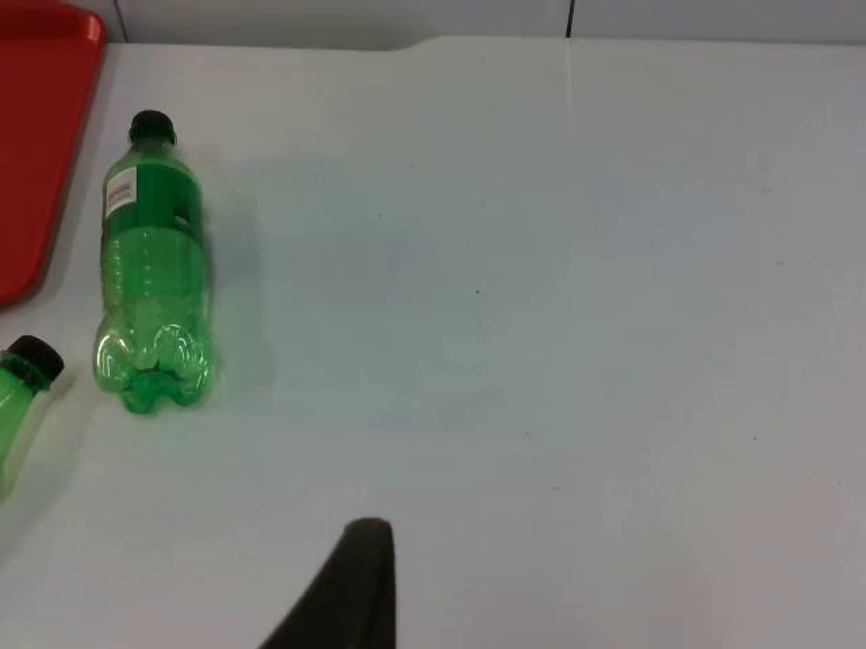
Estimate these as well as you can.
the bottle at 152,354 vs the red tray farther = red tray
the bottle at 152,354 span across (cm) = 6
